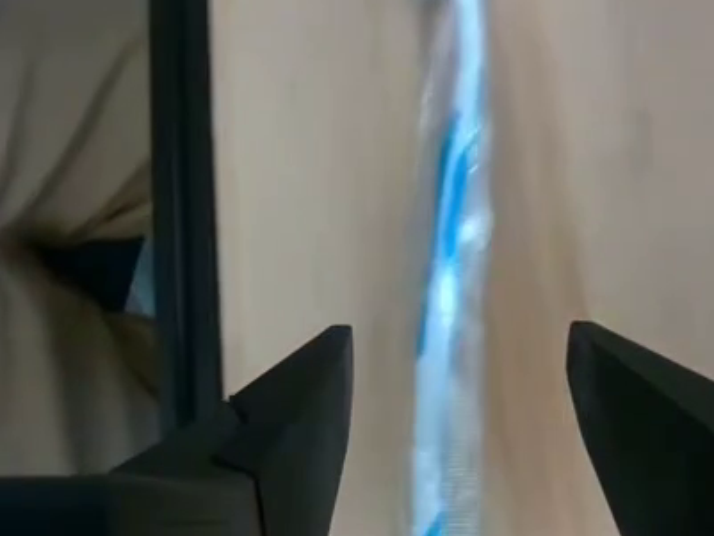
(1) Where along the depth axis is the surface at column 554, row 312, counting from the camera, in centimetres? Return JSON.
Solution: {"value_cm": 13.3}
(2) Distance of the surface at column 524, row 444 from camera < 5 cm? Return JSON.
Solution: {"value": false}
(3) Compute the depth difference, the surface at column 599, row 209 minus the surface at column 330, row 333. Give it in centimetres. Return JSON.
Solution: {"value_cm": 3.1}
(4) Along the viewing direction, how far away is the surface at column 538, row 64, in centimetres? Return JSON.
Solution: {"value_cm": 13.9}
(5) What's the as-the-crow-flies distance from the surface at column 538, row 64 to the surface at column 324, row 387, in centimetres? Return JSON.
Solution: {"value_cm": 10.1}
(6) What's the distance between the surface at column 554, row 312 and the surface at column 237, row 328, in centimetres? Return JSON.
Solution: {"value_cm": 8.3}
